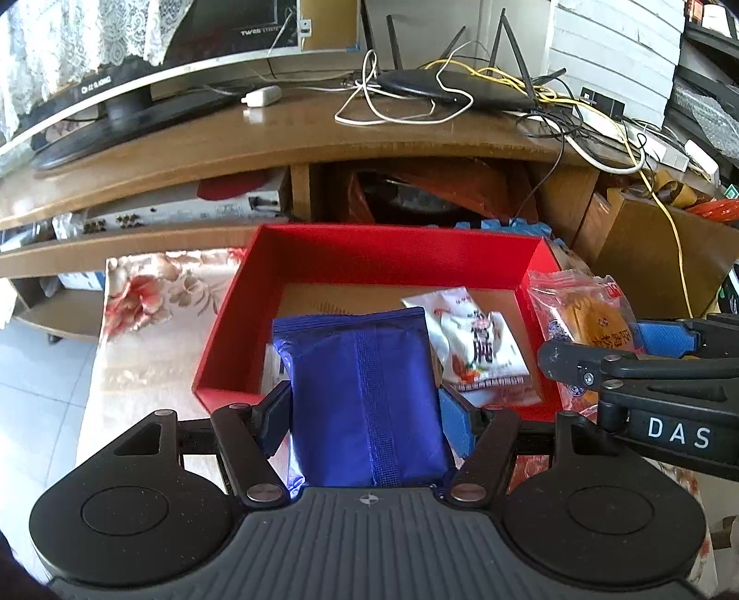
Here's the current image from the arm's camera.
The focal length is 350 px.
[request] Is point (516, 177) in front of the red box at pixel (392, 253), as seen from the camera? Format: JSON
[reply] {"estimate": false}
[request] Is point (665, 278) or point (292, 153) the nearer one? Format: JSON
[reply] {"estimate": "point (292, 153)"}
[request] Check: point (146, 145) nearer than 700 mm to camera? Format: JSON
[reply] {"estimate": true}
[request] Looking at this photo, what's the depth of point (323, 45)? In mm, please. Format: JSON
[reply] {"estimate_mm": 389}
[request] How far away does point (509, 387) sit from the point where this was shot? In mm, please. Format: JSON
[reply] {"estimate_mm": 230}
